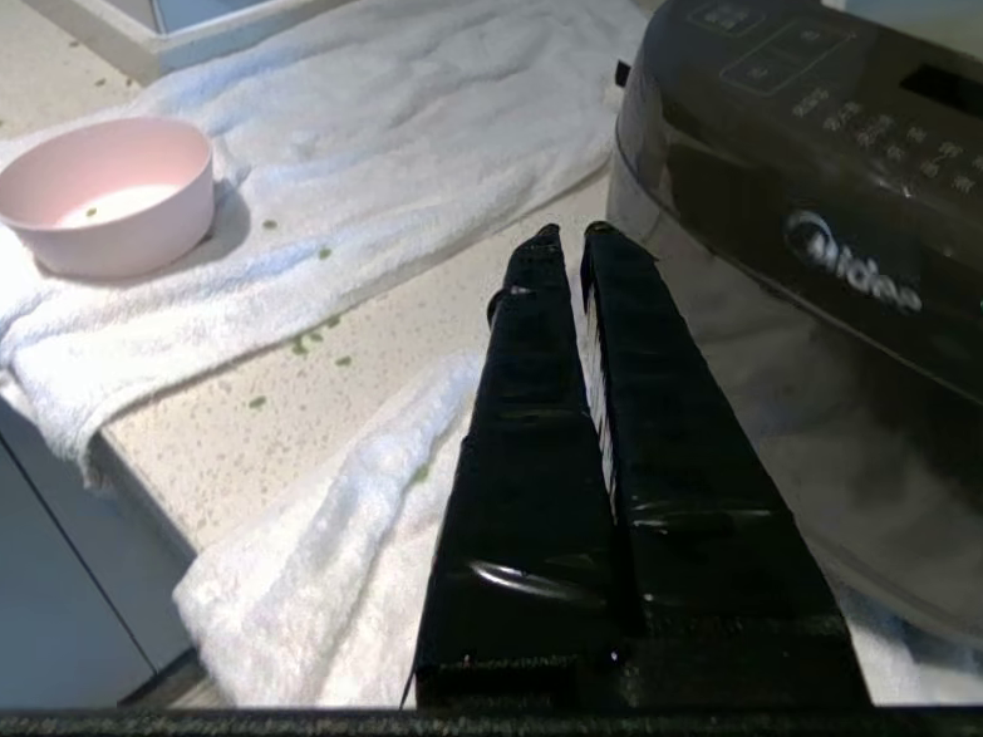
At what distance from the camera does the rice cooker located at (945, 261) appear?
[1] 7.7 cm [2] 12.1 cm [3] 19.0 cm [4] 4.9 cm
3
Planning a pinch grasp on the pink bowl located at (102, 195): how wide is it?
[1] 22.1 cm [2] 11.9 cm [3] 6.4 cm [4] 3.4 cm
2
between the white towel located at (417, 111) and the pink bowl located at (102, 195) which is further from camera
[1] the pink bowl [2] the white towel
2
